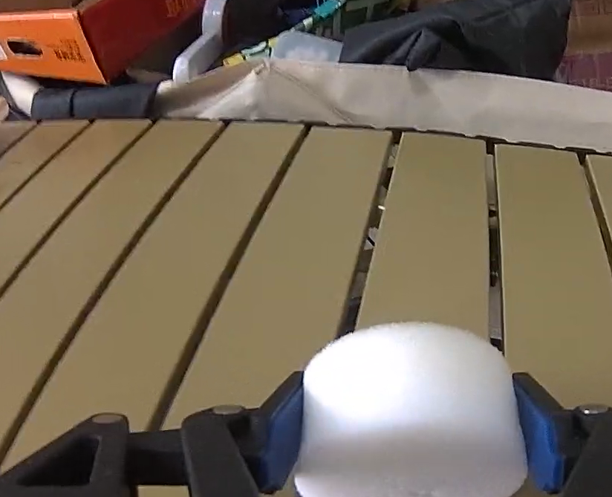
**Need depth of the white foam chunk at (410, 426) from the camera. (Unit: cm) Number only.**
11.6

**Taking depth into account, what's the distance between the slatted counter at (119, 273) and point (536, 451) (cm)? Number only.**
21.7

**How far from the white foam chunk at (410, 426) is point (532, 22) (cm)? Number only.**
33.6

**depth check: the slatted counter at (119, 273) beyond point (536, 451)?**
yes

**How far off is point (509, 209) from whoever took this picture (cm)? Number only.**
28.1

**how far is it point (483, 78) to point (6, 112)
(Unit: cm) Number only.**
37.6

